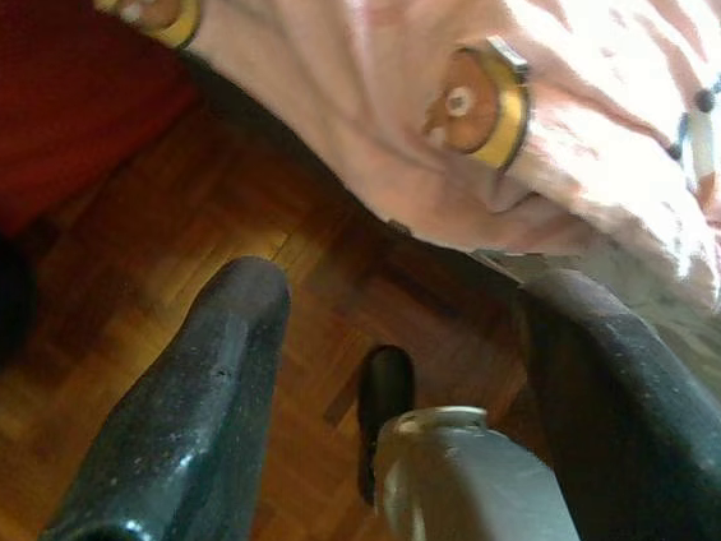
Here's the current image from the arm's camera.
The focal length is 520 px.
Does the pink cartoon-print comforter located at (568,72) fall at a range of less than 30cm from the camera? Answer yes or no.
Yes
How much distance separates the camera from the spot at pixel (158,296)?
The camera is separated from the spot at pixel (158,296) by 65.5cm.
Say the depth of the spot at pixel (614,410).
The estimated depth of the spot at pixel (614,410) from the camera is 6.7cm.
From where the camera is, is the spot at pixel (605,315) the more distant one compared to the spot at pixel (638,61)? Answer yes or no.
No
